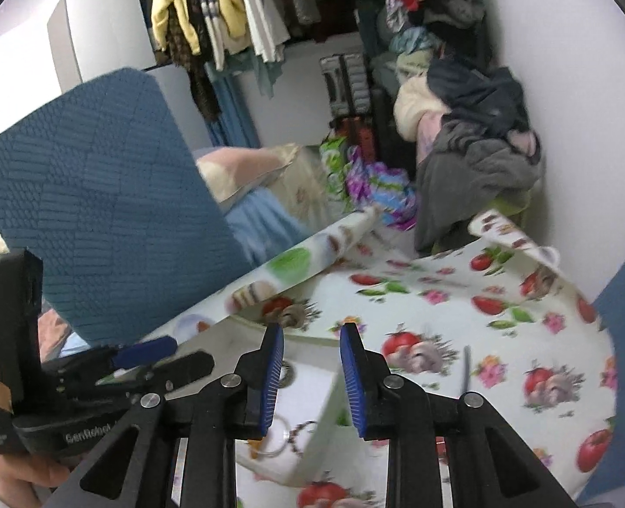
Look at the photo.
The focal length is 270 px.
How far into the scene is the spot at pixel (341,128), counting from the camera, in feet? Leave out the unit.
5.0
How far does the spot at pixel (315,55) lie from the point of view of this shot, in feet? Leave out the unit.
5.5
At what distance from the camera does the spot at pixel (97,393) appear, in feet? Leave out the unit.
0.3
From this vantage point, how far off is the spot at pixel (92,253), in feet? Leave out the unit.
0.9
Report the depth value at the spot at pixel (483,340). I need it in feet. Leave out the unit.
1.1
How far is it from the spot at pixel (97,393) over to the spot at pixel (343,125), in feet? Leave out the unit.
5.5
